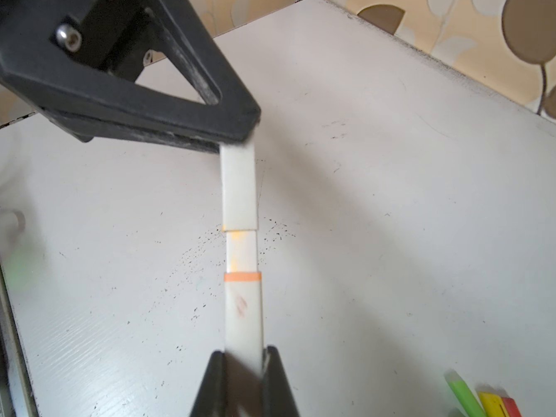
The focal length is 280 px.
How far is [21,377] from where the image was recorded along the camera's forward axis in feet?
0.737

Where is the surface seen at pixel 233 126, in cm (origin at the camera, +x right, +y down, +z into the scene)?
(-1.6, -2.7, 9.7)

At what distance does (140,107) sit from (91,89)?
15 mm

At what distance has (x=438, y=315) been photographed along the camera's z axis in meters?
0.300

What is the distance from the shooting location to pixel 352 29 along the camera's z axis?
22.60 inches

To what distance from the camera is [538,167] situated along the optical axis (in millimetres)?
419

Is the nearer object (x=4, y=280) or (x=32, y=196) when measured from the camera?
(x=4, y=280)

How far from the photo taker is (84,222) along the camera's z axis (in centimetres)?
30.8

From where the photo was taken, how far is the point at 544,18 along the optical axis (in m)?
0.444

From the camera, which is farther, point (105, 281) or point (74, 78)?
point (105, 281)

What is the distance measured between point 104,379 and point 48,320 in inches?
3.30

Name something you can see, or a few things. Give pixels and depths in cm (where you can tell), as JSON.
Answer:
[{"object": "pale grey cap", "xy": [239, 187], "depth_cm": 10.0}, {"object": "desk", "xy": [395, 181], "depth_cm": 38.3}, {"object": "grey marker", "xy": [244, 314], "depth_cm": 8.7}, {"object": "orange band", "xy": [242, 276]}]

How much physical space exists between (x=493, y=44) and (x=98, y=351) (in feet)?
2.232

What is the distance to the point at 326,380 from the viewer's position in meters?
0.258

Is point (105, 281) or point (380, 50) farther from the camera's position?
point (380, 50)

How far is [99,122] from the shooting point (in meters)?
0.102

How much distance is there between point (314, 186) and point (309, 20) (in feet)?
1.297

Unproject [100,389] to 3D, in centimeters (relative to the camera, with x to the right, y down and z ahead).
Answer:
(-15.8, 15.1, 23.1)
